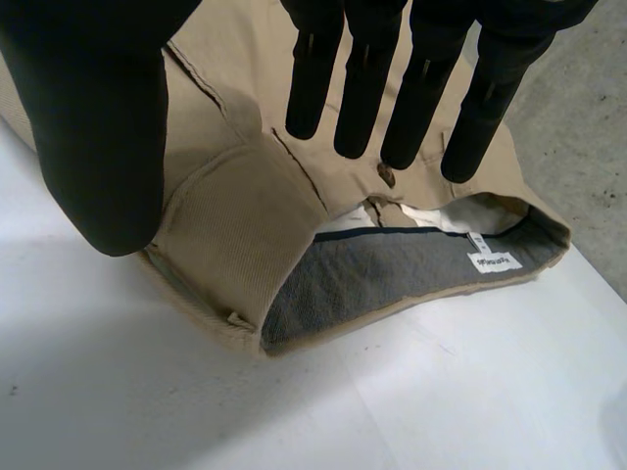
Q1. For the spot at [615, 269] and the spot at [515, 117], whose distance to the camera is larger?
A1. I'd go with the spot at [515, 117].

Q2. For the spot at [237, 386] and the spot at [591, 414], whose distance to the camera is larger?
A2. I'd go with the spot at [591, 414].

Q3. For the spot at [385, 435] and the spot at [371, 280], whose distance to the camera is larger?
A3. I'd go with the spot at [371, 280].

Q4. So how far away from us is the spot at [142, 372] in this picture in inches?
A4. Roughly 4.2 in.

